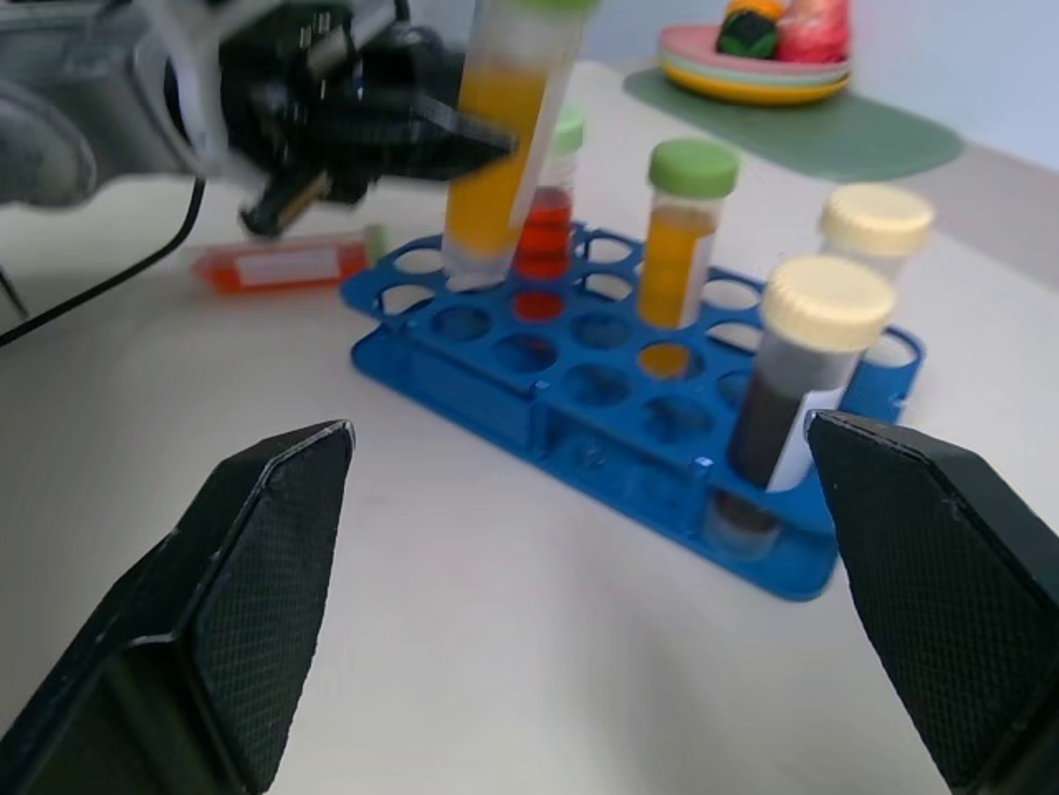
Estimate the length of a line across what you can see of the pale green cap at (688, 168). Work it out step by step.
Physical span ≈ 3.3 cm
Edge pixels: (651, 168), (737, 168)
Span in pixels = 737 − 651 = 86 px
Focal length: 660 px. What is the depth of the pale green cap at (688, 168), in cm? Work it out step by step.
Distance from the camera = focal length × physical span ÷ span in pixels = 660 × 3.3 ÷ 86 = 25.3 cm
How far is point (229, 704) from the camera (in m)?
0.062
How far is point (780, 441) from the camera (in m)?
0.208
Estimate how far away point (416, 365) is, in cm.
30.0
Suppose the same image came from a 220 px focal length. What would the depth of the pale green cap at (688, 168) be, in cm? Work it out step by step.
Distance from the camera = focal length × physical span ÷ span in pixels = 220 × 3.3 ÷ 86 = 8.4 cm
